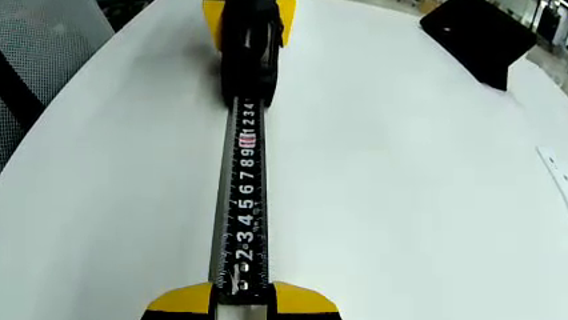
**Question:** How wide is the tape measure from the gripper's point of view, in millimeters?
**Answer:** around 24 millimeters

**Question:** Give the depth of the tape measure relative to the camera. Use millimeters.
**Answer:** around 125 millimeters

